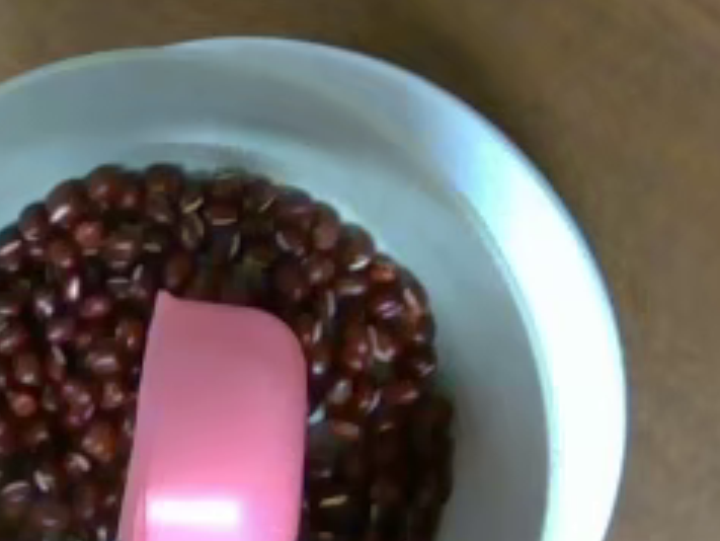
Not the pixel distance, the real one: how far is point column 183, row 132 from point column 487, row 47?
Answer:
It's about 8.4 centimeters.
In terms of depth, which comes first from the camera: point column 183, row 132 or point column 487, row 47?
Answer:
That's point column 183, row 132.
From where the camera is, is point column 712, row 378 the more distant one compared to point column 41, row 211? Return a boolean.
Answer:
true
